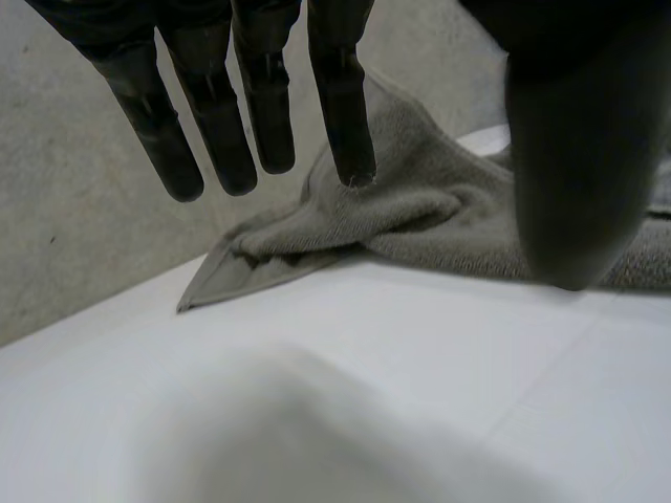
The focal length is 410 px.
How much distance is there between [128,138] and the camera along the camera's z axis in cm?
56.0

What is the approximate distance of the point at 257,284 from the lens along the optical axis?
39.4 cm

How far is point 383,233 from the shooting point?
1.151 feet

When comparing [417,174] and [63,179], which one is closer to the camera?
[417,174]

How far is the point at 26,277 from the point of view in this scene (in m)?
0.511

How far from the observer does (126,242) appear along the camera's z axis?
57.0 centimetres

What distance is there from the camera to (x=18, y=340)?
1.675 ft

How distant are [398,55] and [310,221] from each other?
1.925ft

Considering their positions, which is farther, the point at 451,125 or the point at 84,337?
the point at 451,125

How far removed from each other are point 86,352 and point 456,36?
0.910 meters

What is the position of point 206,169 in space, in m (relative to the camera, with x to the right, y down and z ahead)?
(-0.198, -0.130, 0.622)

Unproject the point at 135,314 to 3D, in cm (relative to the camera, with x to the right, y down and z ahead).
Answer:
(-22.5, 6.7, 46.0)

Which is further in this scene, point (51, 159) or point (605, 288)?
point (51, 159)

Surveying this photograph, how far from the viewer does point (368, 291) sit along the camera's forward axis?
30.3cm

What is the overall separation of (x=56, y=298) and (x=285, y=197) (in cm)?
36.1

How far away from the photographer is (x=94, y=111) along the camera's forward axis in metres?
0.534

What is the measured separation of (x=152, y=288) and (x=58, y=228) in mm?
140

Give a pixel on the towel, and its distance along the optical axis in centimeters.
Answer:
[419,203], 33.9 centimeters
